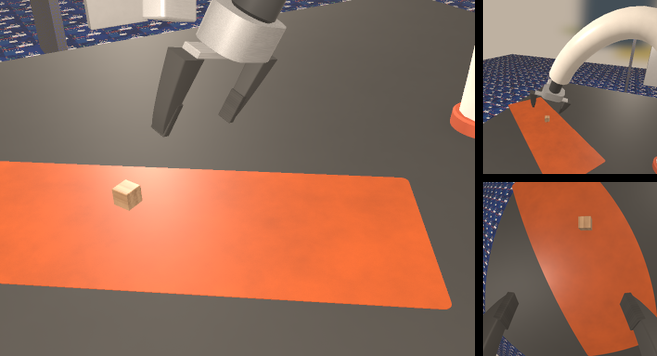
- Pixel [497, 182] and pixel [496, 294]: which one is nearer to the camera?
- Pixel [496, 294] is the nearer one.
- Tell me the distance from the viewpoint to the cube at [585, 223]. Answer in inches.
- Looks like 6.7in.
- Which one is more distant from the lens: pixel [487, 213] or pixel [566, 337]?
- Pixel [487, 213] is the farther one.
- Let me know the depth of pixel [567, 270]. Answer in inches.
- It's about 8.6in away.
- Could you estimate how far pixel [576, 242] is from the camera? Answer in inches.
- It's about 8.0in away.
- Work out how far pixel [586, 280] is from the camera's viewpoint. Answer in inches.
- I'd estimate 8.2in.
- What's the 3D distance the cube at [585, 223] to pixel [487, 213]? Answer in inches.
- Straight line: 80.2in.
